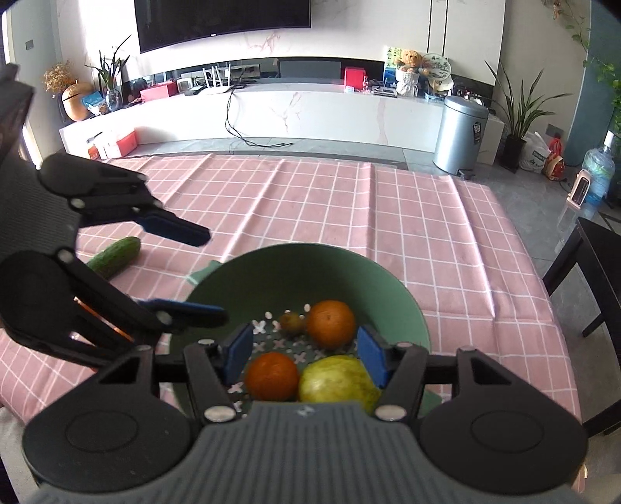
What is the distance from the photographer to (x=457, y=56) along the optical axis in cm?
126.3

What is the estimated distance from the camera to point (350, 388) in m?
0.19

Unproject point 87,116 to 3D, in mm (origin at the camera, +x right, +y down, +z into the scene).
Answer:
(-1806, -1186, 1660)

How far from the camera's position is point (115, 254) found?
336 mm

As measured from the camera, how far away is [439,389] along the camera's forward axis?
9.27 inches

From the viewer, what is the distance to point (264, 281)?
10.94 inches

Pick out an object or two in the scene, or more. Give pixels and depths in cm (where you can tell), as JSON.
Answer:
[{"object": "small brown fruit", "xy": [292, 322], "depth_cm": 27.7}, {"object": "green perforated bowl", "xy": [295, 267], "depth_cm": 27.6}, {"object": "dark chair", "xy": [590, 272]}, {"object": "green cucumber", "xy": [115, 256], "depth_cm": 33.5}, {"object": "yellow-green pear-like fruit", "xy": [338, 379], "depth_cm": 19.7}]

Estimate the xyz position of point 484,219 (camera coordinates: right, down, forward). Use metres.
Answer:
(0.305, -0.070, 0.429)

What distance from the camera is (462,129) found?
46.51 inches

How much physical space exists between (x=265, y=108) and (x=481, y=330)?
163.3 cm

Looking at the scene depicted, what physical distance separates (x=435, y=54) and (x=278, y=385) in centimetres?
187.5

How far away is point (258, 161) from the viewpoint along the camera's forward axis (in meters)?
0.56

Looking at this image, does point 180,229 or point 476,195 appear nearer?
point 180,229

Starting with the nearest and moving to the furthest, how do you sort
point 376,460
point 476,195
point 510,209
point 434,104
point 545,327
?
point 376,460, point 545,327, point 476,195, point 510,209, point 434,104

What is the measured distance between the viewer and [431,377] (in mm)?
82

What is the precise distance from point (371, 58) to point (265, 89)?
671 mm

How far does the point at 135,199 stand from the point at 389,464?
0.677ft

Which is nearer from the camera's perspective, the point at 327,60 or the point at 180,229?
the point at 180,229
